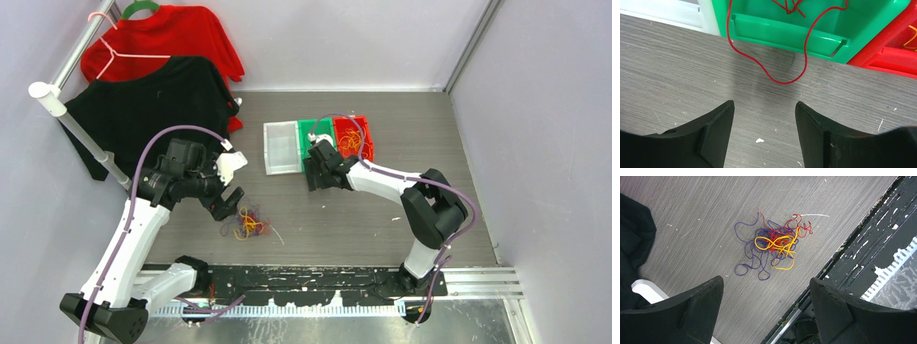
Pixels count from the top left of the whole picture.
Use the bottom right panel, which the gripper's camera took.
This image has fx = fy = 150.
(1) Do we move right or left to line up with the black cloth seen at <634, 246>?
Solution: left
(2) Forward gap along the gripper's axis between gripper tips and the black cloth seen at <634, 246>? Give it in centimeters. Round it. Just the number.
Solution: 14
